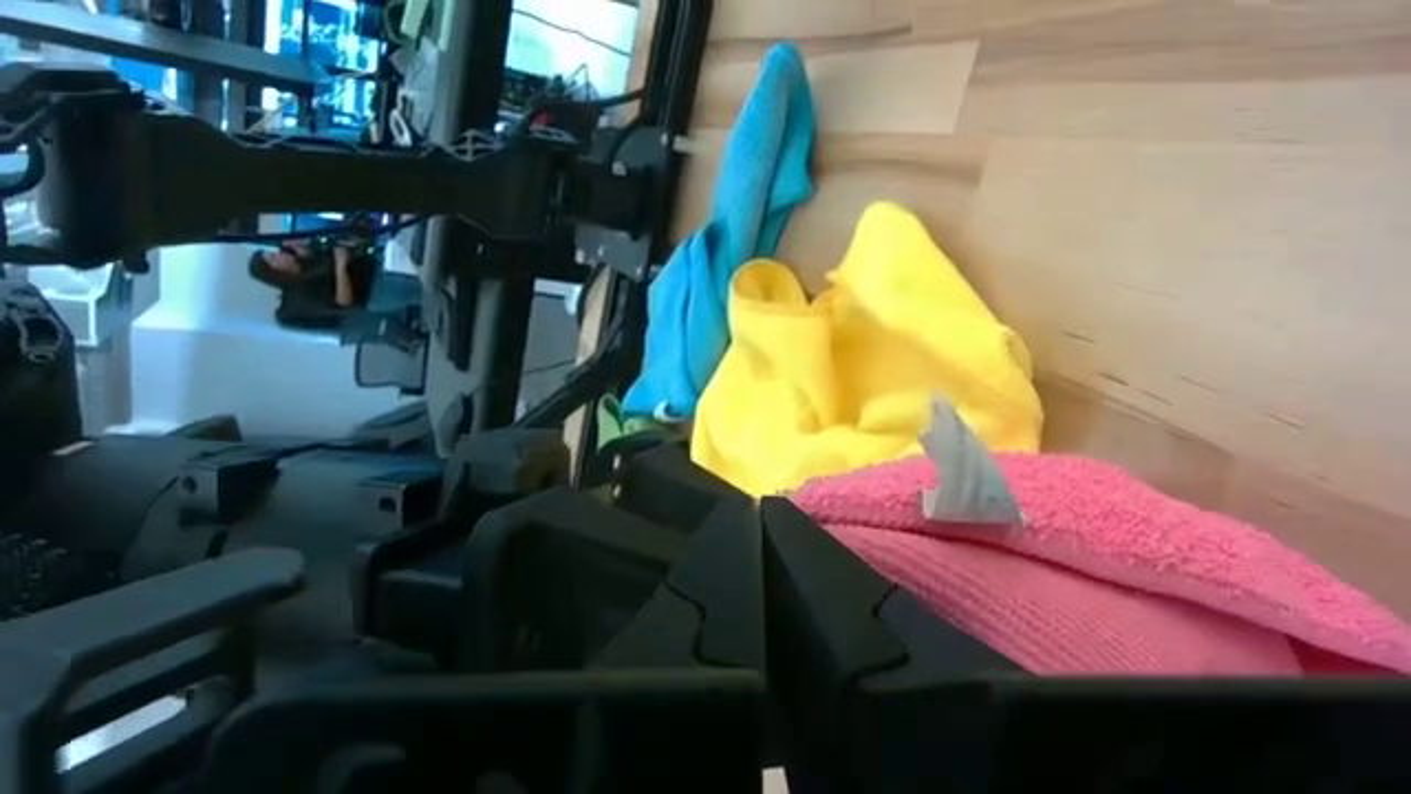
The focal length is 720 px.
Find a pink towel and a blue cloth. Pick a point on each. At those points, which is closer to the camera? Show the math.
Pink towel: pixel (1134, 585), depth ≈ 13.0 cm
Blue cloth: pixel (761, 184), depth ≈ 42.2 cm
Comparison: 13.0 < 42.2
Closer: pink towel
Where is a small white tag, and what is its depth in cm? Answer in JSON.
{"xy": [973, 499], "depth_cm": 13.2}
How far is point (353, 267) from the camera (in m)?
2.786
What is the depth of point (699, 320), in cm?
46.9
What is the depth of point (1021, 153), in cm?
29.7
